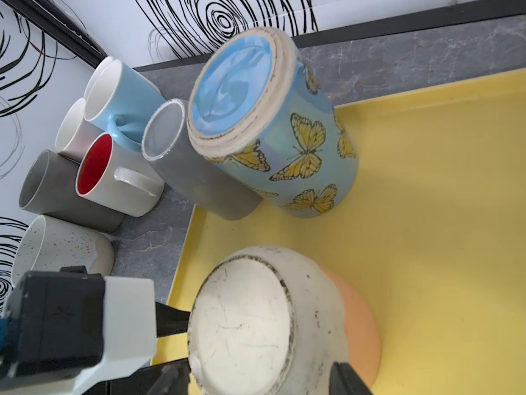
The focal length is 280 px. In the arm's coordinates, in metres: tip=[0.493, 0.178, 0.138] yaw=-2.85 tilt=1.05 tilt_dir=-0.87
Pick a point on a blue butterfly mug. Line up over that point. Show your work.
Blue butterfly mug: at (279, 130)
Going straight down, the gripper lands at: (300, 374)
Error right in the picture ≈ 0.002 m
Error up in the picture ≈ 0.112 m
Picture right, in the arm's axes = (cos(yaw), sin(yaw)) = (cos(-2.85), sin(-2.85)) = (-0.958, -0.287)
Picture up, in the arm's axes = (-sin(yaw), cos(yaw)) = (0.287, -0.958)
Move = error right · picture right + error up · picture up = 0.002 · (-0.958, -0.287) + 0.112 · (0.287, -0.958) = (0.030, -0.108) m
Goal = tip + move = (0.493, 0.178) + (0.030, -0.108) = (0.523, 0.070) m
Length of the move = √(0.030² + (-0.108)²) = 0.112 m
Lined up to begin with (within 0.02 m)? 0.112 ≥ 0.02, so no
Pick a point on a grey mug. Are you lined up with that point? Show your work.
Grey mug: at (196, 169)
Going straight down, the gripper lands at: (300, 374)
Error right in the picture ≈ -0.086 m
Error up in the picture ≈ 0.135 m
Picture right, in the arm's axes = (cos(yaw), sin(yaw)) = (cos(-2.85), sin(-2.85)) = (-0.958, -0.287)
Picture up, in the arm's axes = (-sin(yaw), cos(yaw)) = (0.287, -0.958)
Move = error right · picture right + error up · picture up = -0.086 · (-0.958, -0.287) + 0.135 · (0.287, -0.958) = (0.121, -0.105) m
Goal = tip + move = (0.493, 0.178) + (0.121, -0.105) = (0.614, 0.073) m
Length of the move = √(0.121² + (-0.105)²) = 0.160 m
Lined up (within 0.02 m)? 0.160 ≥ 0.02, so no
